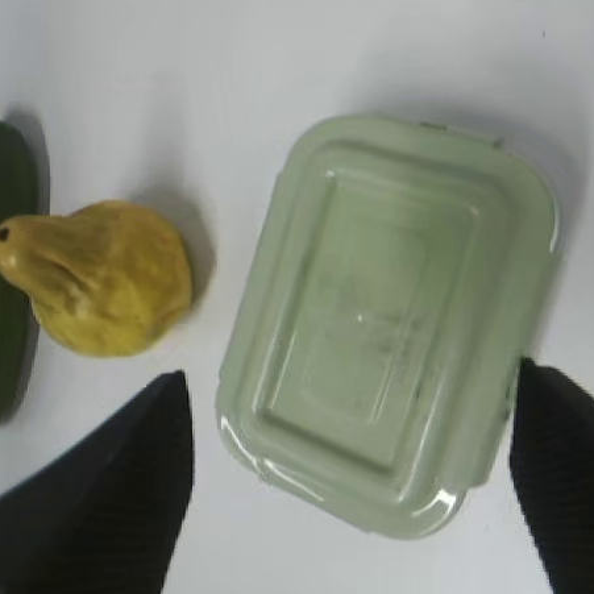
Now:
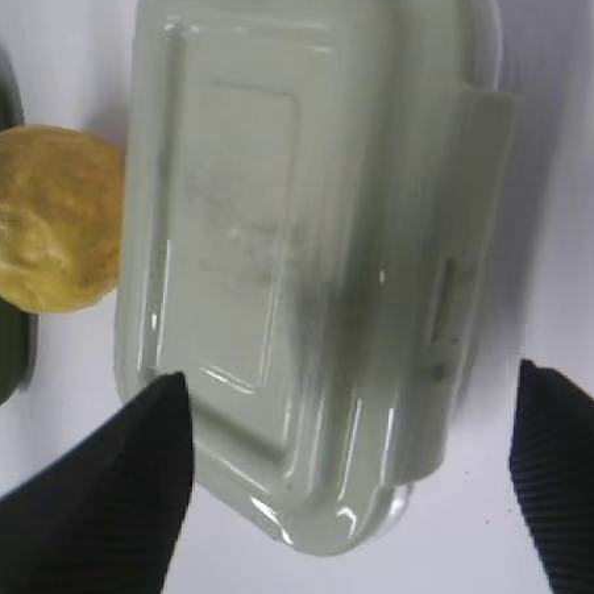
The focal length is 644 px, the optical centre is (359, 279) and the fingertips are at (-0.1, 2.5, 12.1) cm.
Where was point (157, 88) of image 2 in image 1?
[309, 210]
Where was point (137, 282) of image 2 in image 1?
[262, 345]
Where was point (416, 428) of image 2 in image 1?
[487, 451]
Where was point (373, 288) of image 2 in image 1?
[475, 361]
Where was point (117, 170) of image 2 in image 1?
[180, 243]
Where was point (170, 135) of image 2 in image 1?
[314, 246]
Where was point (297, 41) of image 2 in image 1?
[438, 207]
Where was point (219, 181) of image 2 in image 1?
[353, 282]
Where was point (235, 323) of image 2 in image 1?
[353, 378]
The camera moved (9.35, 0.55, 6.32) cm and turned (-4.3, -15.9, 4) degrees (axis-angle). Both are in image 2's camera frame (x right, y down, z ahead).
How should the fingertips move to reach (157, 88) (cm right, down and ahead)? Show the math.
Same point in image 1: (309, 210)
Lens distortion: small
Without the rotation = (309, 210) rotated by (4.3, 15.9, -4) degrees = (483, 156)
Parallax in x = 483 - 157 = 326 px
Pixels from centre = 483 - 359 = 124 px
Depth = (focal length * move right - pixels from centre * move ahead) / parallax = (644 * 9.35 - 124 * 6.32) / 326 = (6021.4 - 783.68) / 326 = 5237.72 / 326 = 16.1 cm
Right of the camera = (x - centre x) * depth / focal length = (157 - 359) * 16.1 / 644 = -5.1 cm
Down from the camera = (y - centre y) * depth / focal length = (88 - 279) * 16.1 / 644 = -4.8 cm
Offset = (right, down, depth) - fingertips = (-5.1, -4.8, 16.1) - (-0.1, 2.5, 12.1) = (-5.0, -7.3, 4.0) cm
Between the fingers? no
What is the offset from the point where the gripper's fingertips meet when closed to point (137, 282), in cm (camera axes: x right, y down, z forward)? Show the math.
Same point in image 1: (262, 345)
Lens distortion: small
Without the rotation = (262, 345) rotated by (4.3, 15.9, -4) degrees = (445, 296)
Parallax in x = 445 - 137 = 308 px
Pixels from centre = 445 - 359 = 86 px
Depth = (focal length * move right - pixels from centre * move ahead) / parallax = (644 * 9.35 - 86 * 6.32) / 308 = (6021.4 - 543.52) / 308 = 5477.88 / 308 = 17.8 cm
Right of the camera = (x - centre x) * depth / focal length = (137 - 359) * 17.8 / 644 = -6.1 cm
Down from the camera = (y - centre y) * depth / focal length = (282 - 279) * 17.8 / 644 = 0.1 cm
Offset = (right, down, depth) - fingertips = (-6.1, 0.1, 17.8) - (-0.1, 2.5, 12.1) = (-6.0, -2.4, 5.7) cm
Between the fingers? no
